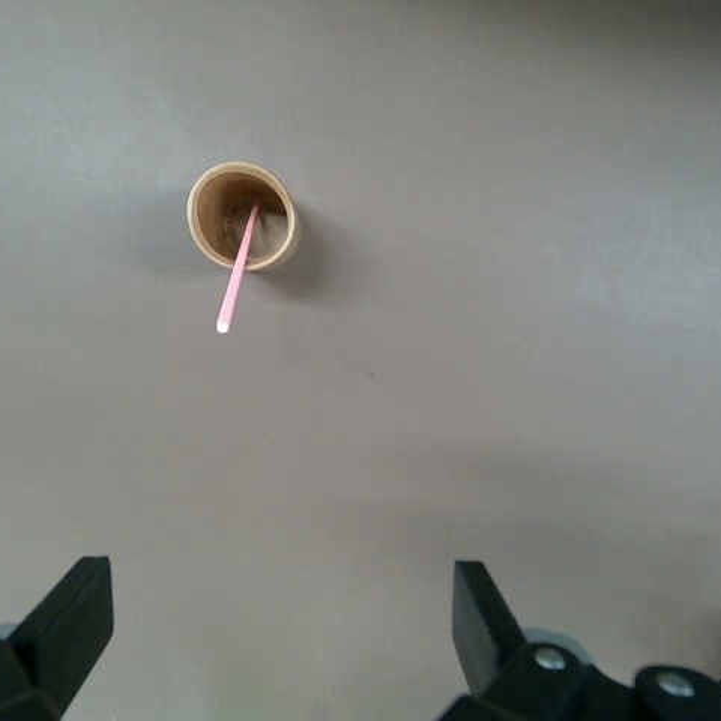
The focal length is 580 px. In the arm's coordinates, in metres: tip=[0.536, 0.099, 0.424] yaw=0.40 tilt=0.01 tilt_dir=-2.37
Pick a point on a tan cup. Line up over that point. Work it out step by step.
Tan cup: at (224, 196)
Spot straight below the gripper: (316, 371)
Gap right in the image ≈ -0.075 m
Gap up in the image ≈ 0.162 m
Image right, in the arm's axes = (cos(yaw), sin(yaw)) = (cos(0.40), sin(0.40)) = (0.921, 0.389)
Image up, in the arm's axes = (-sin(yaw), cos(yaw)) = (-0.389, 0.921)
Move = gap right × image right + gap up × image up = -0.075 × (0.921, 0.389) + 0.162 × (-0.389, 0.921) = (-0.132, 0.120) m
New position = tip + move = (0.536, 0.099) + (-0.132, 0.120) = (0.404, 0.219) m
Length of the move = √((-0.132)² + 0.120²) = 0.178 m
Lined up to begin with (within 0.02 m)? 0.178 ≥ 0.02, so no
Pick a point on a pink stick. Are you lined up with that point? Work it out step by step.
Pink stick: at (238, 274)
Spot straight below the gripper: (316, 371)
Gap right in the image ≈ -0.053 m
Gap up in the image ≈ 0.093 m
Image right, in the arm's axes = (cos(yaw), sin(yaw)) = (cos(0.40), sin(0.40)) = (0.921, 0.389)
Image up, in the arm's axes = (-sin(yaw), cos(yaw)) = (-0.389, 0.921)
Move = gap right × image right + gap up × image up = -0.053 × (0.921, 0.389) + 0.093 × (-0.389, 0.921) = (-0.085, 0.065) m
New position = tip + move = (0.536, 0.099) + (-0.085, 0.065) = (0.451, 0.164) m
Length of the move = √((-0.085)² + 0.065²) = 0.107 m
Lined up (within 0.02 m)? 0.107 ≥ 0.02, so no
